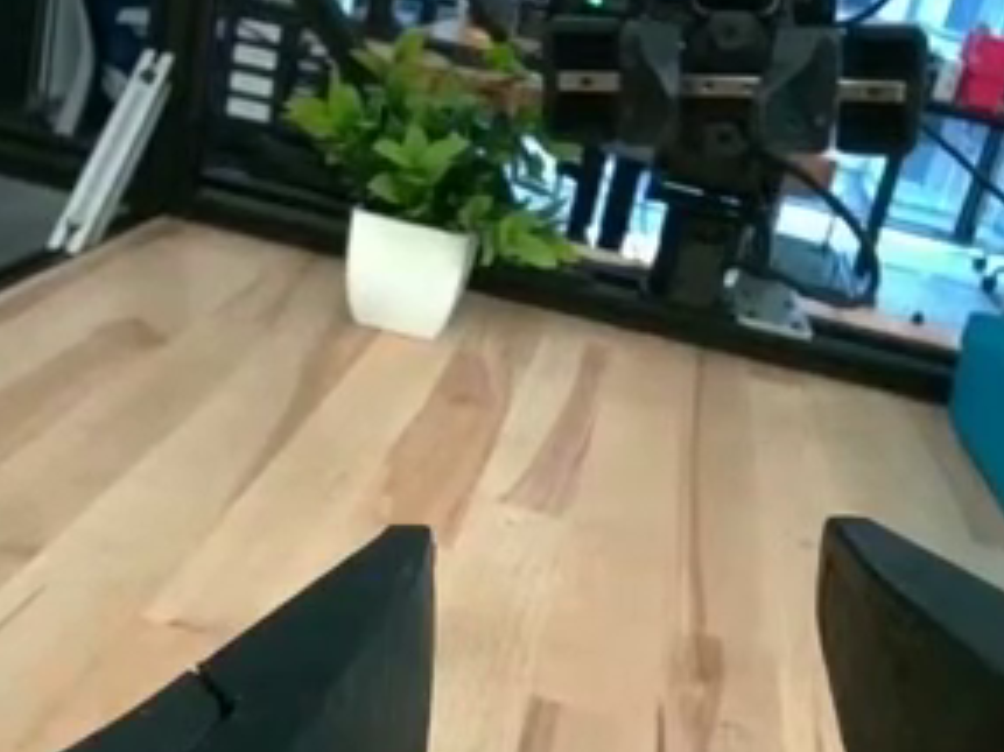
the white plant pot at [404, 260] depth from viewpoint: 64.0 cm.
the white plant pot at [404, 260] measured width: 6.6 cm.
